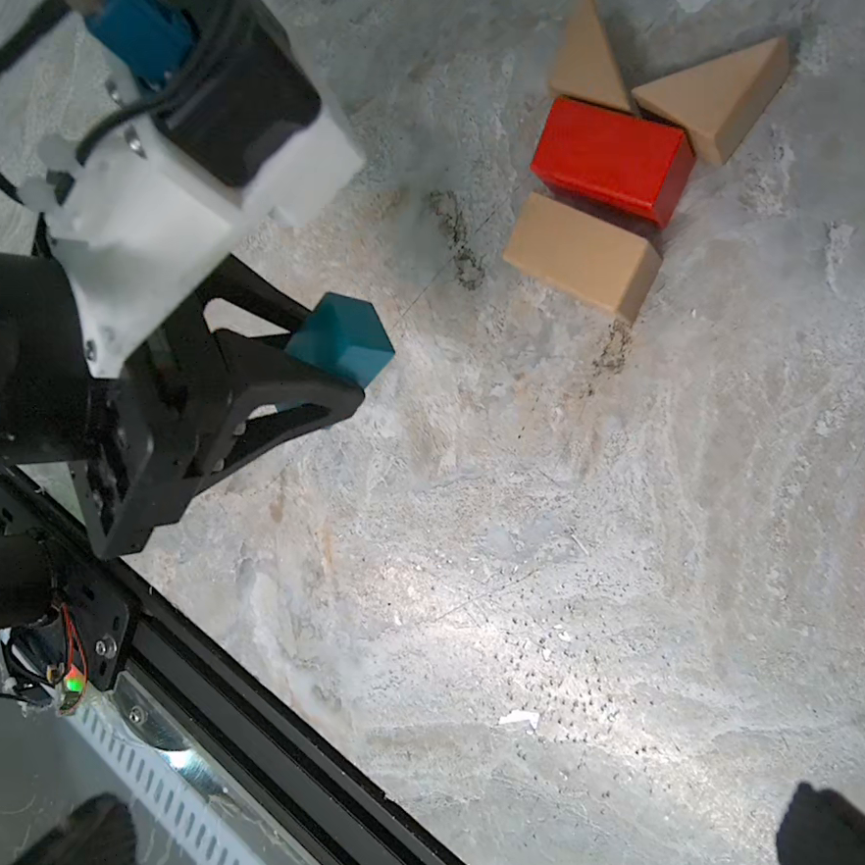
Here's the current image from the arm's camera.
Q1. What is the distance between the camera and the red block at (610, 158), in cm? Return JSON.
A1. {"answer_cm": 27.8}

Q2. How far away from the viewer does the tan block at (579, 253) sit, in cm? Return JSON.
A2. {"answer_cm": 28.1}

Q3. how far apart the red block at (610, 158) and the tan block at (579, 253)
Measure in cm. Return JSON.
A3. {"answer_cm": 3.8}

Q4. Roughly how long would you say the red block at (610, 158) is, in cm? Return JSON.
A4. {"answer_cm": 6.4}

